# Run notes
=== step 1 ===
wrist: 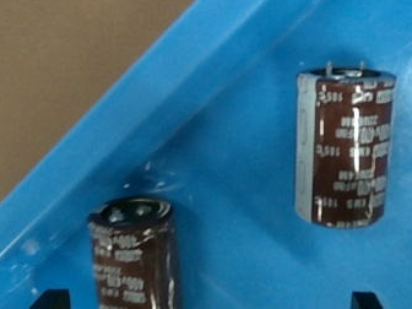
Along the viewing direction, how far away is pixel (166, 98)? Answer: 139 millimetres.
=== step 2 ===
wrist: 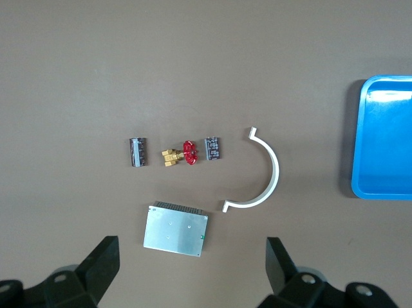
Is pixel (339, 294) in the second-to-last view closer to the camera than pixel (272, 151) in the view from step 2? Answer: Yes.
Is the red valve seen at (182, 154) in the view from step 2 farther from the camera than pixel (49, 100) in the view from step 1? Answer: Yes.
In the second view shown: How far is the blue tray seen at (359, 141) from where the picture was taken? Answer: 510 millimetres.
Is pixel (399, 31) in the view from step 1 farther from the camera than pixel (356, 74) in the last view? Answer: No.
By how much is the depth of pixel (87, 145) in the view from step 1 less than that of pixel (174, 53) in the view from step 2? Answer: 384 millimetres.
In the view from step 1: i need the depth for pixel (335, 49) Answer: 153 millimetres.
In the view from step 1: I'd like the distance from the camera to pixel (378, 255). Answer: 174 millimetres.
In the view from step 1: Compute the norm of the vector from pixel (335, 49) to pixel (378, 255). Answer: 78 millimetres.
